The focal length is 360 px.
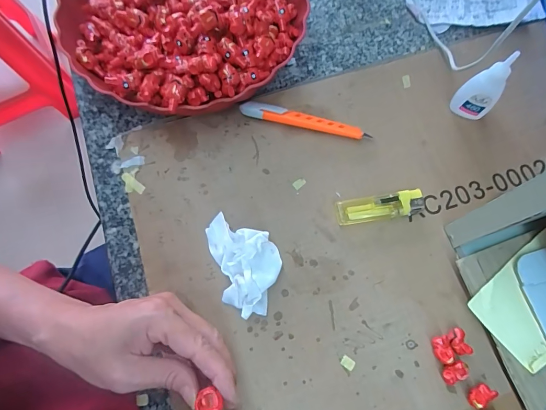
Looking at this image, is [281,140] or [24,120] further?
[24,120]

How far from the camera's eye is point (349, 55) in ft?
1.304

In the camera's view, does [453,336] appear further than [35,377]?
No

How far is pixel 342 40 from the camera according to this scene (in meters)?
0.404

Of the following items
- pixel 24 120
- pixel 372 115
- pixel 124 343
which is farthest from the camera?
pixel 24 120

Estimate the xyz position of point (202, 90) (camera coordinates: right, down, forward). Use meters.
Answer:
(-0.062, -0.101, 0.315)

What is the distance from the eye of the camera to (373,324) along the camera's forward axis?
303 mm

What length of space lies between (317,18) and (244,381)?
15.24 inches

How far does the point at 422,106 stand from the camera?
36.9 cm

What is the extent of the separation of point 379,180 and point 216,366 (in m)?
0.219

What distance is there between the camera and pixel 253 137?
35.7 centimetres

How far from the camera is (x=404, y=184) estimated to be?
1.115 ft

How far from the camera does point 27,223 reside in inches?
45.29

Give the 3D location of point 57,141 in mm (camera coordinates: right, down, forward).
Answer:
(-687, -201, 1136)

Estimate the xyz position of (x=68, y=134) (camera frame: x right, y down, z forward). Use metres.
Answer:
(-0.649, -0.225, 1.131)

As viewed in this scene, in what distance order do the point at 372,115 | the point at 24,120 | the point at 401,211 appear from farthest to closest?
the point at 24,120 → the point at 372,115 → the point at 401,211

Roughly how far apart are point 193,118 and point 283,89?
0.101m

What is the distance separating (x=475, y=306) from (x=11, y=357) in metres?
0.415

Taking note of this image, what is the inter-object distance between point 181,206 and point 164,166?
0.045 m

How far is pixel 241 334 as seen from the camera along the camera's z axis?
301 millimetres

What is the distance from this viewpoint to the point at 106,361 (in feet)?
0.746

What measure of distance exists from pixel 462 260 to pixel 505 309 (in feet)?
0.160

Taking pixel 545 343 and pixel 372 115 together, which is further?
pixel 372 115
